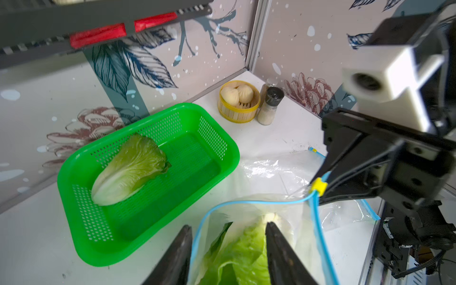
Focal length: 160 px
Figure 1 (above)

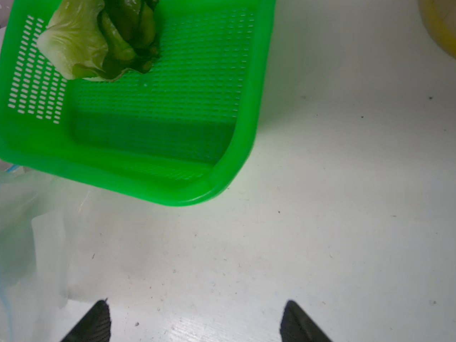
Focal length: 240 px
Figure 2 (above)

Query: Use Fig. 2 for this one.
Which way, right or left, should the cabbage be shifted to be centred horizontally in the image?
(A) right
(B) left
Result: A
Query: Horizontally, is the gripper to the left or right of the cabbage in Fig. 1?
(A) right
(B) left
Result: A
